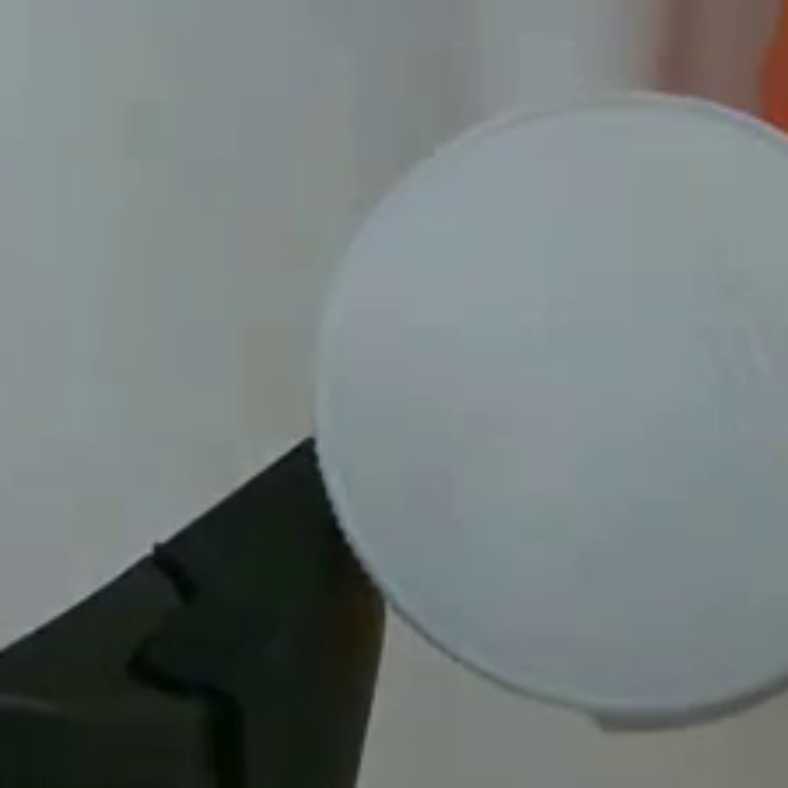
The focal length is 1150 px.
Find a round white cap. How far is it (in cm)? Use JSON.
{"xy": [632, 394], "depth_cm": 7.8}
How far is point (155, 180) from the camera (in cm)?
21.4
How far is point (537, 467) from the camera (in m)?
0.077
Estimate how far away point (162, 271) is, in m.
0.214
